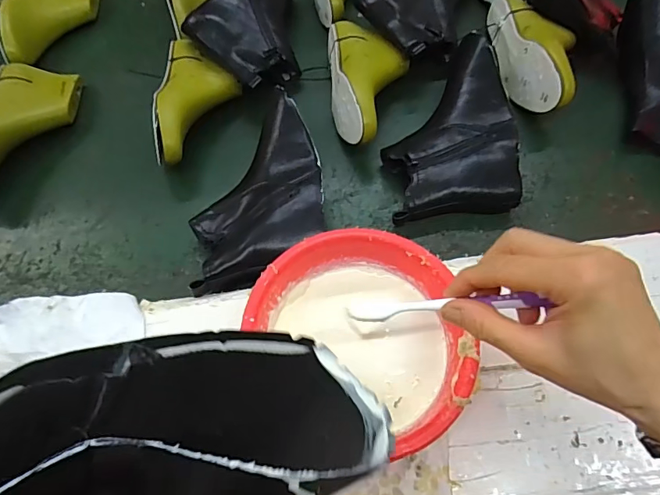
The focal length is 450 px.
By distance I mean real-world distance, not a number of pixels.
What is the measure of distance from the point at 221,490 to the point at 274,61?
0.568m

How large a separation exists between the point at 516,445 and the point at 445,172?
294 mm

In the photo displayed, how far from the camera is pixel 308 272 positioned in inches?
17.10

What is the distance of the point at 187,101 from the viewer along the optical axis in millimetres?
583

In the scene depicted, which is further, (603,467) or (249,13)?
(249,13)

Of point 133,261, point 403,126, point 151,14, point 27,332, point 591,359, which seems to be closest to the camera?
point 591,359

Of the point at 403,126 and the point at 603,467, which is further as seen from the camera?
the point at 403,126

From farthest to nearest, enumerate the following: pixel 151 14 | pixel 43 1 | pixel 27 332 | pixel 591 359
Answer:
pixel 151 14, pixel 43 1, pixel 27 332, pixel 591 359

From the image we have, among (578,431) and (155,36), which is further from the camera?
(155,36)

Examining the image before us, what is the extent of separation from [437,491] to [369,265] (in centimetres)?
20.6

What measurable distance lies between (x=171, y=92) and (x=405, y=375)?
0.452m

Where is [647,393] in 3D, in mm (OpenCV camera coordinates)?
(166, 76, 235)

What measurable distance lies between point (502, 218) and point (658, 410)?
340mm

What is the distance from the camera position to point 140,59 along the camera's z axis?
2.446 feet

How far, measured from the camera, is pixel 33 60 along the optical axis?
710 mm

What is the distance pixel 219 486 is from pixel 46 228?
0.495 meters

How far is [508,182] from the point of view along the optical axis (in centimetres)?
52.2

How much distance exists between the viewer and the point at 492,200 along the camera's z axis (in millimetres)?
524

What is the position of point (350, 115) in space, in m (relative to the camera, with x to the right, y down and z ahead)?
(0.025, -0.164, 0.558)

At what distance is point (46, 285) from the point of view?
1.743ft

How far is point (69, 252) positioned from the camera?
54.9cm

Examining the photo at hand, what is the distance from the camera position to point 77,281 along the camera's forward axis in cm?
53.1

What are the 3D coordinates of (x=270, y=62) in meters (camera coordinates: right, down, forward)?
(-0.083, -0.260, 0.630)
